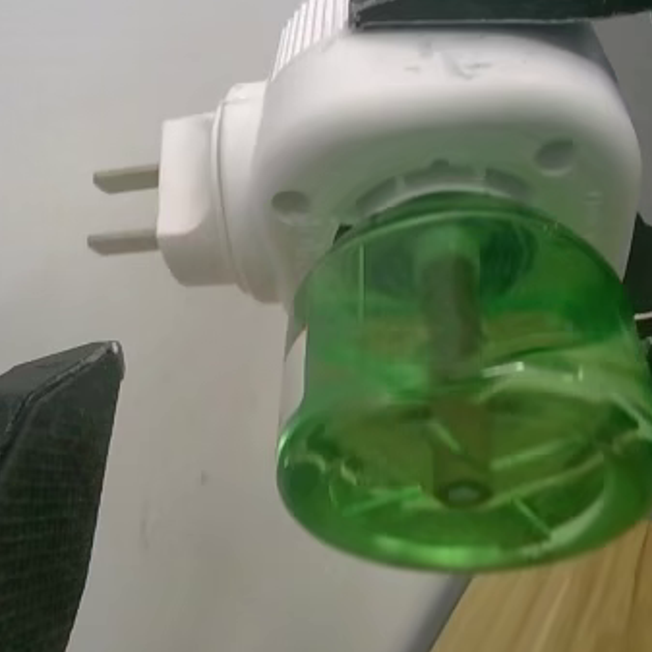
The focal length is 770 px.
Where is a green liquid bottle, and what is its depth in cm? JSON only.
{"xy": [471, 399], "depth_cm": 8.2}
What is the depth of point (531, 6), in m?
0.094
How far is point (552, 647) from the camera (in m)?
0.420
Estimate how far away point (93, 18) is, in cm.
20.6
